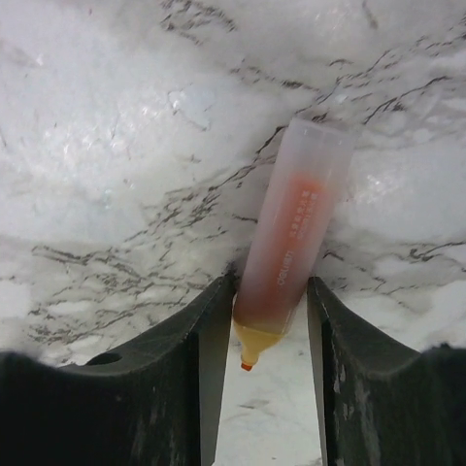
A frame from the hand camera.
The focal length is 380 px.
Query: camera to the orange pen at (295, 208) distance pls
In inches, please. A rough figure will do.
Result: 5 inches
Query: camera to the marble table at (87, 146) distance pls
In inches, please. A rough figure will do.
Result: 5 inches
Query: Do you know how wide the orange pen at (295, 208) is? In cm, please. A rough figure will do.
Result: 2 centimeters
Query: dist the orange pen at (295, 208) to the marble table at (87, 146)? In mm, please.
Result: 75 millimeters
